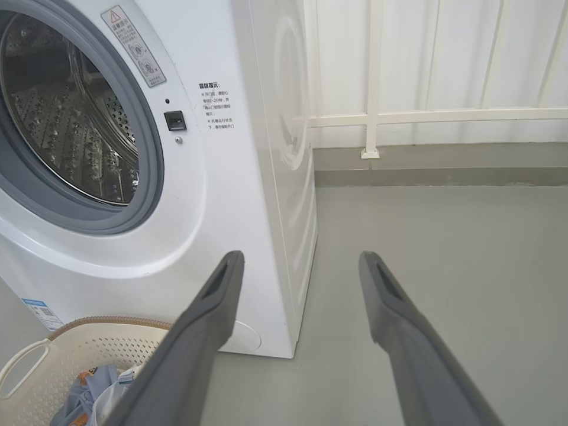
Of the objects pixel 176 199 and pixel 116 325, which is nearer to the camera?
pixel 176 199

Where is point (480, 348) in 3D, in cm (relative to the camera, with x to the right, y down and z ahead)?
(36.3, 25.1, 52.4)

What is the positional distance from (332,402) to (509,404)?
0.279 metres

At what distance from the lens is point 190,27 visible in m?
0.263

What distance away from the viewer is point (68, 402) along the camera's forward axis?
49.3 cm

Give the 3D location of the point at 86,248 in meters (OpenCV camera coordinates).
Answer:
(-0.332, 0.060, 0.495)

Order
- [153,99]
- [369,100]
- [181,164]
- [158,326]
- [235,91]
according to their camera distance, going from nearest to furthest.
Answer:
[235,91], [153,99], [181,164], [158,326], [369,100]

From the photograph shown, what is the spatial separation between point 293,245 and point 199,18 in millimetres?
350

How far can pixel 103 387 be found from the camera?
0.495 m

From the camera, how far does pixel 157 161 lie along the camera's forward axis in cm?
37.2

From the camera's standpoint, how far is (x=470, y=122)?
43.77 inches

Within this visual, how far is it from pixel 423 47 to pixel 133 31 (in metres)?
0.986

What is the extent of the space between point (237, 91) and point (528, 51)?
3.655 ft

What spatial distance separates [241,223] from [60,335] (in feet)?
1.374

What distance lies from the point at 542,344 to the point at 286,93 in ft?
2.094

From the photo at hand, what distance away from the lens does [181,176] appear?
1.234 feet

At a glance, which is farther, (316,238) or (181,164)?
(316,238)

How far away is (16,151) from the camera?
0.471 meters

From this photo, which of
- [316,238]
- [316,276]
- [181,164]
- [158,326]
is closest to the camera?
[181,164]

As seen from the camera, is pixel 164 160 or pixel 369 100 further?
pixel 369 100

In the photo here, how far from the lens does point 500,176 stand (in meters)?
0.962

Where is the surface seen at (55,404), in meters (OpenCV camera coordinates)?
(-0.394, 0.330, 0.493)

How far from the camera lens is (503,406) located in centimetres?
43.9
